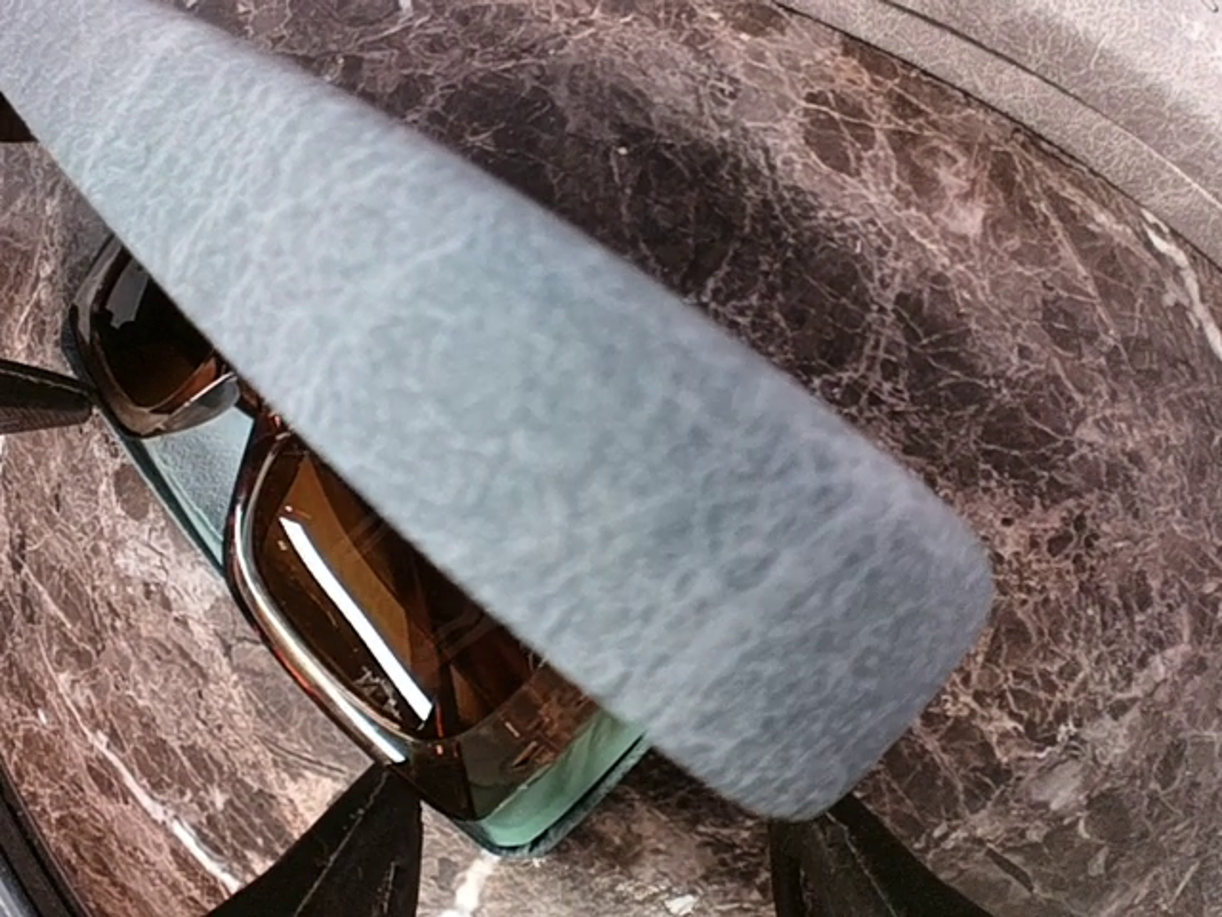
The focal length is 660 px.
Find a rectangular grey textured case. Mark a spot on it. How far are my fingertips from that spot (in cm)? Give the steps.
Where the fingertips would meet: at (595, 792), depth ≈ 9.4 cm
Rectangular grey textured case: at (760, 593), depth ≈ 2.7 cm
Ahead = object depth - fingertip depth = 2.7 - 9.4 = -6.7 cm
Right of the fingertips ≈ 0.7 cm
Down from the fingertips ≈ -4.6 cm
Straight-line distance = √(ahead² + right² + down²) = √((-6.7)² + 0.7² + (-4.6)²) = 8.2 cm
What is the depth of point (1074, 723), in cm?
9.2
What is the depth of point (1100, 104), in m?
0.080
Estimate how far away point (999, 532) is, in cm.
9.9
